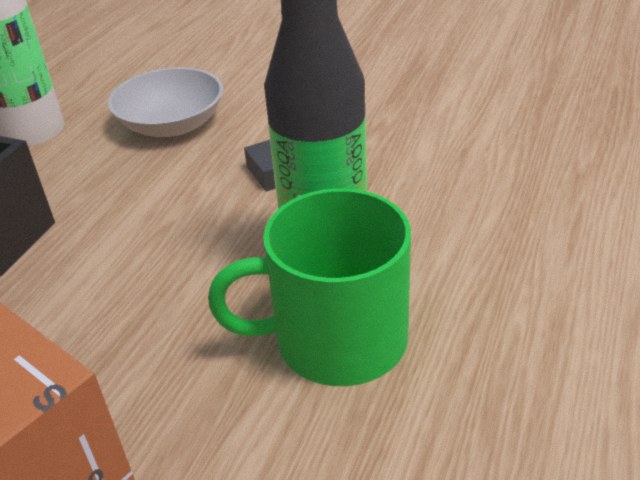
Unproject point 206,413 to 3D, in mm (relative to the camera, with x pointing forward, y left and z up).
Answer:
(435, 66, -100)

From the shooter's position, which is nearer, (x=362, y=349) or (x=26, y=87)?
(x=362, y=349)

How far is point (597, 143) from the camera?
62.6 cm

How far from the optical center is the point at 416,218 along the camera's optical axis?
56.3cm

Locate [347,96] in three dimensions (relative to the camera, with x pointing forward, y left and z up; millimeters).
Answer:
(428, -16, 82)

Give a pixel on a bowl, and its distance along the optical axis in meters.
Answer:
(166, 101), 0.710 meters

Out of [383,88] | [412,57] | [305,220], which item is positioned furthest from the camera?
[412,57]

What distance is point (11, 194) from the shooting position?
20.98 inches

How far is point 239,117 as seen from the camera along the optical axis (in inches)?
27.25

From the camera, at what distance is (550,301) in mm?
489

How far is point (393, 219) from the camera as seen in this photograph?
0.441m

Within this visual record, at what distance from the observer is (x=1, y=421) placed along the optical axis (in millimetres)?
203

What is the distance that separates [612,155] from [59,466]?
520mm

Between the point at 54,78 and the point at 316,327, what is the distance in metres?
0.498

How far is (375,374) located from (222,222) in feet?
0.627

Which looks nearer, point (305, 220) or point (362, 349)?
point (362, 349)

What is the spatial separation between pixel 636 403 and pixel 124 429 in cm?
29.0

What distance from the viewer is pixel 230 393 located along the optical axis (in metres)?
0.445
